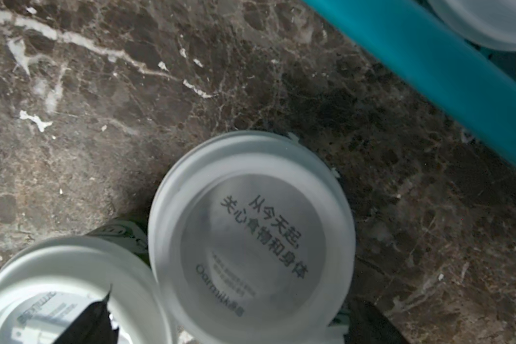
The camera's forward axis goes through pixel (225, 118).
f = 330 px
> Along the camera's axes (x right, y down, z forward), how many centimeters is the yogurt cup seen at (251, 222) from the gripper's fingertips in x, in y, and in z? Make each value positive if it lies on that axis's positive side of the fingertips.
(0.8, -1.9, 1.9)
